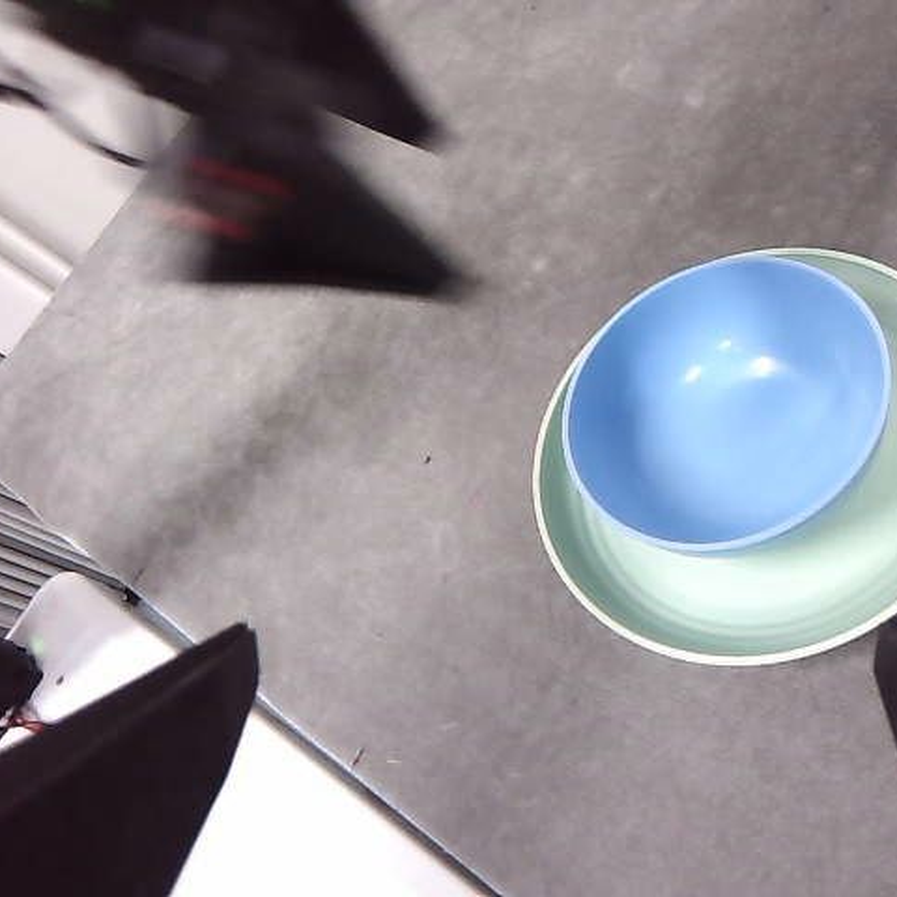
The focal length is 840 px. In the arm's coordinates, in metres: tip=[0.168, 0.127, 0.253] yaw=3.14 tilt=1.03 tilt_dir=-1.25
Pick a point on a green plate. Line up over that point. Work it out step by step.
Green plate: at (785, 598)
Where the gripper would land: (872, 855)
Offset right in the picture ≈ -0.014 m
Offset up in the picture ≈ 0.094 m
Picture right, in the arm's axes = (cos(yaw), sin(yaw)) = (cos(3.14), sin(3.14)) = (-1.000, 0.002)
Picture up, in the arm's axes = (-sin(yaw), cos(yaw)) = (-0.002, -1.000)
Move = offset right × picture right + offset up × picture up = -0.014 × (-1.000, 0.002) + 0.094 × (-0.002, -1.000) = (0.014, -0.094) m
Target = tip + move = (0.168, 0.127) + (0.014, -0.094) = (0.182, 0.033) m
Distance to move = √(0.014² + (-0.094)²) = 0.095 m
Lined up before moving (within 0.02 m)? 0.095 ≥ 0.02, so no
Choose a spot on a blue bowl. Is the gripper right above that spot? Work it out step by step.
Blue bowl: at (727, 400)
Where the gripper would land: (872, 855)
Offset right in the picture ≈ -0.026 m
Offset up in the picture ≈ 0.196 m
Picture right, in the arm's axes = (cos(yaw), sin(yaw)) = (cos(3.14), sin(3.14)) = (-1.000, 0.002)
Picture up, in the arm's axes = (-sin(yaw), cos(yaw)) = (-0.002, -1.000)
Move = offset right × picture right + offset up × picture up = -0.026 × (-1.000, 0.002) + 0.196 × (-0.002, -1.000) = (0.026, -0.196) m
Target = tip + move = (0.168, 0.127) + (0.026, -0.196) = (0.194, -0.069) m
Distance to move = √(0.026² + (-0.196)²) = 0.198 m
Lined up (within 0.02 m)? 0.198 ≥ 0.02, so no
